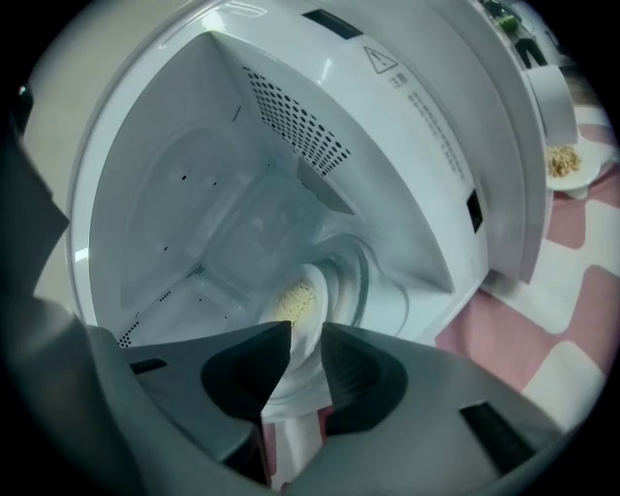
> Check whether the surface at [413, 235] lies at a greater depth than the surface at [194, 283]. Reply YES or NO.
NO
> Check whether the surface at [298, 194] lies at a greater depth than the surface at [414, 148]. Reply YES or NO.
YES
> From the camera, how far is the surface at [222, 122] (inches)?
3.1 inches
